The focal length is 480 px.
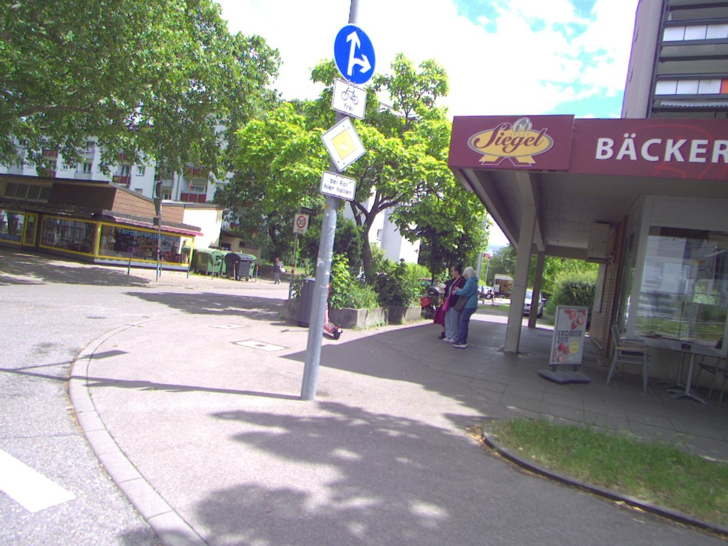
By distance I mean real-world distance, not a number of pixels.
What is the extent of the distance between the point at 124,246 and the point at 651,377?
80.2 feet

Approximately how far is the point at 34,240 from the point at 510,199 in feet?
82.6

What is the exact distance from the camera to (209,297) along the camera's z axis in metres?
16.7

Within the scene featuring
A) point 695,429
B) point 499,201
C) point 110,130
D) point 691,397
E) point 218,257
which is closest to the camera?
point 695,429

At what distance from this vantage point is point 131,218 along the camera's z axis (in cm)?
2330

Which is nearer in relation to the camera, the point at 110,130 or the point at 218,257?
the point at 110,130

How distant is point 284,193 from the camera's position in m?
13.5

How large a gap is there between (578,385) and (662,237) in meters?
5.08

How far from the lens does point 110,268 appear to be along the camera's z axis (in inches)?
887

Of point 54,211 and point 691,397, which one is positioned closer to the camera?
point 691,397

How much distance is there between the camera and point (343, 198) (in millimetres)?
5100

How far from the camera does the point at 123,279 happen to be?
757 inches

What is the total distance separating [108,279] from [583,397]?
698 inches

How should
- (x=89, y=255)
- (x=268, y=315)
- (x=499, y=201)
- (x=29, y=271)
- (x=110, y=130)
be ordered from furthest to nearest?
(x=89, y=255), (x=29, y=271), (x=110, y=130), (x=268, y=315), (x=499, y=201)

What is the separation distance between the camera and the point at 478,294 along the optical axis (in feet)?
32.2

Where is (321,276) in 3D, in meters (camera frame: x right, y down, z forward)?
(-1.02, 0.08, 11.28)

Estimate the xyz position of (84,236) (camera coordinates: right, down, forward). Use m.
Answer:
(-14.68, -1.86, 24.83)

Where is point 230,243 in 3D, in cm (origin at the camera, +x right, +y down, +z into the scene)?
(-949, -204, 3376)

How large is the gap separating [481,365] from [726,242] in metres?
5.64

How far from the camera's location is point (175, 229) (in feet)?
82.0

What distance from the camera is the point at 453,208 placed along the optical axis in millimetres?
14578

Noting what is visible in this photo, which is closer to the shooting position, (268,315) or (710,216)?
(710,216)

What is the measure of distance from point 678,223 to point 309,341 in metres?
6.97
